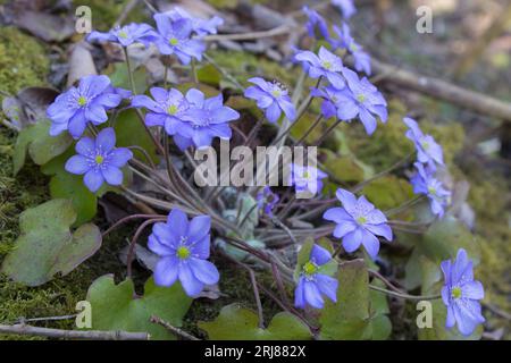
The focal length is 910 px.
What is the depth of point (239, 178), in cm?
35.4
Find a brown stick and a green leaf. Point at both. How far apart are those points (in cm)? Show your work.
Brown stick: at (173, 328), depth ≈ 30.7 cm
Green leaf: at (250, 326), depth ≈ 31.2 cm
Gap across the image ≈ 2.6 cm
Depth gap = 31.2 − 30.7 = 0.5 cm
Distance = √(gap across the image² + depth gap²) = √(2.6² + 0.5²) = 2.6 cm
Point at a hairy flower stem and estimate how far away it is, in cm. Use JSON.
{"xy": [137, 110], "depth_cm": 32.3}
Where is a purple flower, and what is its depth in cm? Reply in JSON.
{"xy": [183, 252], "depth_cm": 28.9}
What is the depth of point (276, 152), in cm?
35.5
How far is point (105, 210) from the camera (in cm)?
34.3
